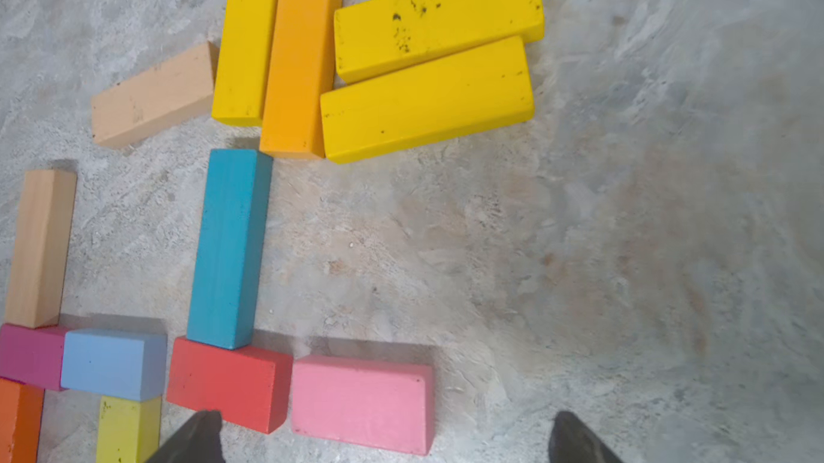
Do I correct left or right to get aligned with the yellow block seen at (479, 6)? right
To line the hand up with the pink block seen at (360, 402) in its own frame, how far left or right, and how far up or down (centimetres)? left: 0.9 centimetres / down: 5.6 centimetres
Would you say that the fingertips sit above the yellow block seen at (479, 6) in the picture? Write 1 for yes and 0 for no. 0
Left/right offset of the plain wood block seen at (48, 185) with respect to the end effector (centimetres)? left: 20.8 centimetres
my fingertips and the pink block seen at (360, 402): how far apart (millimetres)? 76 millimetres
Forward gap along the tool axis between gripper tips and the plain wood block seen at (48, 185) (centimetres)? 16.3 centimetres
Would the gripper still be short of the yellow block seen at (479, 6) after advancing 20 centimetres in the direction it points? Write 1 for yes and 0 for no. 0
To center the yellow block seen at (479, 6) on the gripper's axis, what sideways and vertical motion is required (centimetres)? right: 4.0 centimetres / up: 7.9 centimetres
